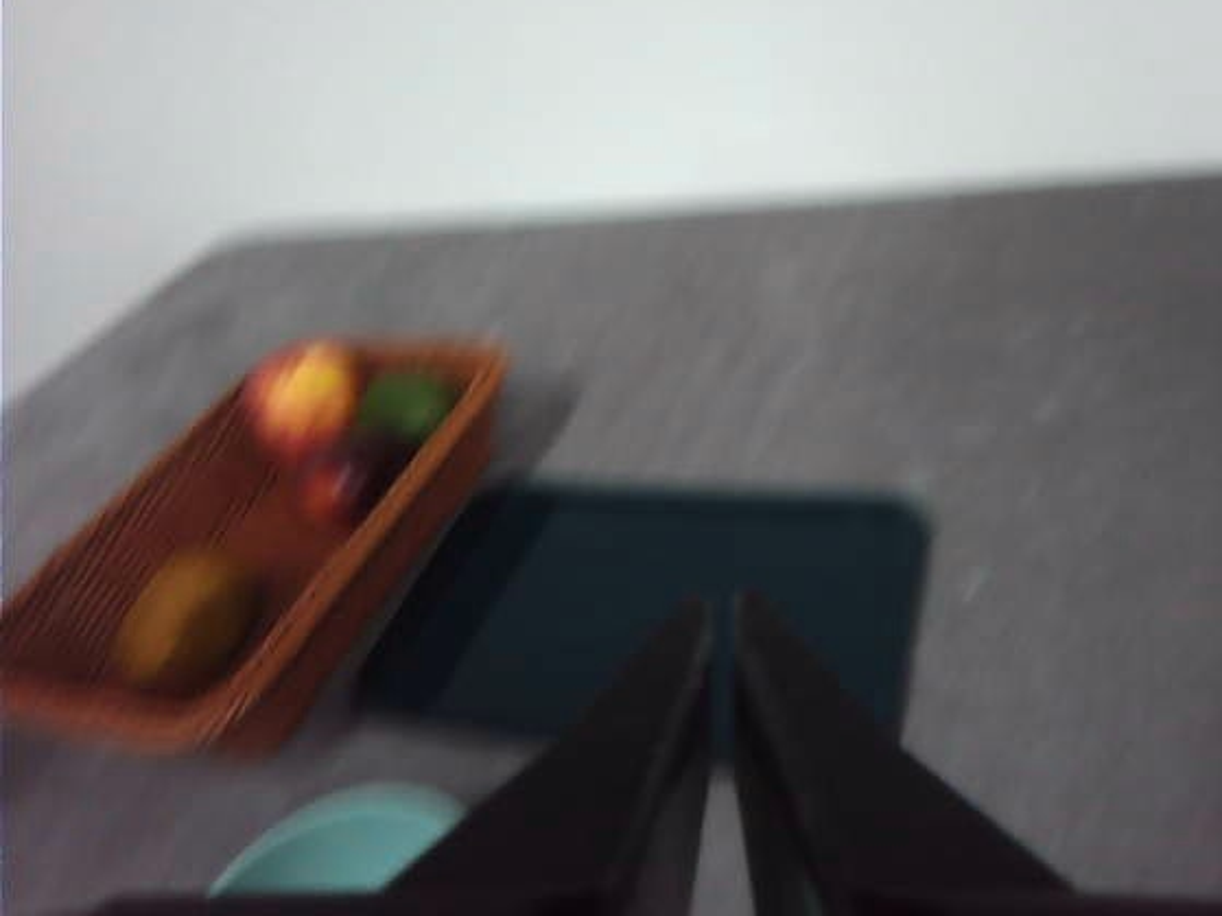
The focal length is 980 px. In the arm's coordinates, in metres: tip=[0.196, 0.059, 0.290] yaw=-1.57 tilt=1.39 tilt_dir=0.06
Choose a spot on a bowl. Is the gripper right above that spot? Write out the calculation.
Bowl: pixel (357, 838)
Going straight down, the gripper lands: below the picture
Error right in the picture ≈ -0.200 m
Error up in the picture ≈ 0.139 m
Picture right, in the arm's axes = (cos(yaw), sin(yaw)) = (cos(-1.57), sin(-1.57)) = (0.001, -1.000)
Picture up, in the arm's axes = (-sin(yaw), cos(yaw)) = (1.000, 0.001)
Move = error right · picture right + error up · picture up = -0.200 · (0.001, -1.000) + 0.139 · (1.000, 0.001) = (0.139, 0.200) m
Goal = tip + move = (0.196, 0.059) + (0.139, 0.200) = (0.335, 0.259) m
Distance to move = √(0.139² + 0.200²) = 0.244 m
Lined up (within 0.02 m)? 0.244 ≥ 0.02, so no
